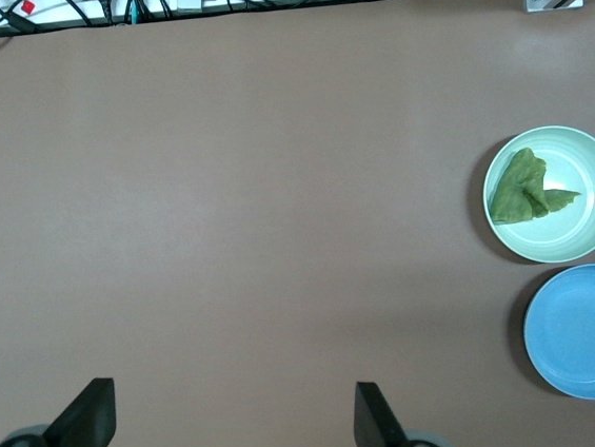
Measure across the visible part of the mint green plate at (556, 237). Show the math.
Actual size: about 19.5 cm
Edges: (539, 128), (539, 260)
Size in the image = 260 - 128 = 132 px
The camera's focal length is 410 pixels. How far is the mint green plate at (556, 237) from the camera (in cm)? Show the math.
Depth = focal length * actual size / size in the image = 410 * 19.5 / 132 = 60.6 cm
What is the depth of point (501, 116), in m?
0.616
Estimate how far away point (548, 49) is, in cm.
61.3
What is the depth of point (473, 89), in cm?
61.7
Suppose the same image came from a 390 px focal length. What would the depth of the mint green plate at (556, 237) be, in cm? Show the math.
Depth = focal length * actual size / size in the image = 390 * 19.5 / 132 = 57.6 cm
